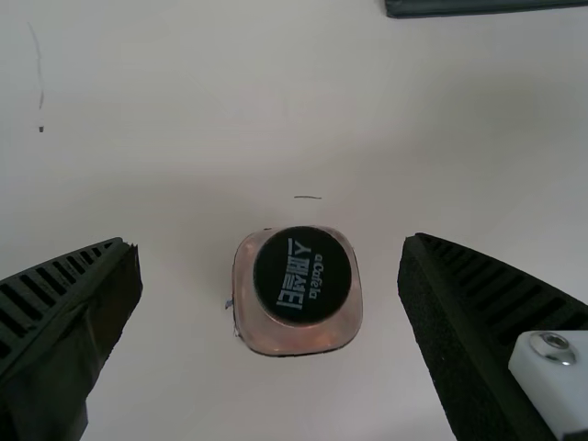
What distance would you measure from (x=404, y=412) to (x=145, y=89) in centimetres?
36.9

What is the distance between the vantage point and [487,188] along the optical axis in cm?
33.6

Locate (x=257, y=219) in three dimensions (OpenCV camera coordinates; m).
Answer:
(-0.032, 0.004, 0.317)

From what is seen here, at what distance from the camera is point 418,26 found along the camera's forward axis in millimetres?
389

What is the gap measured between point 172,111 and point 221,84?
5.6 centimetres

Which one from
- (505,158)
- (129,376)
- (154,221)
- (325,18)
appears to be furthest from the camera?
(325,18)

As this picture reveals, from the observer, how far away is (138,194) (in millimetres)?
319

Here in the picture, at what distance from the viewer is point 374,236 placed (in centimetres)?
31.7

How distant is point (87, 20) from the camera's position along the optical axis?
0.372 meters

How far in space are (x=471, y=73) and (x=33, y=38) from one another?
45.4 centimetres

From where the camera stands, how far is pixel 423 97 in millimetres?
362

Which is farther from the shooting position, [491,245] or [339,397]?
[491,245]

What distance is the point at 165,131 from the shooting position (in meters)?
0.338

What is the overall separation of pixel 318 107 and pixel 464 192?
0.529 feet

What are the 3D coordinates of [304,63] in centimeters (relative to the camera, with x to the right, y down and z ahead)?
(1.1, -15.5, 36.8)

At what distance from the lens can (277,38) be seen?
37.6 centimetres

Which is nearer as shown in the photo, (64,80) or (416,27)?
(64,80)
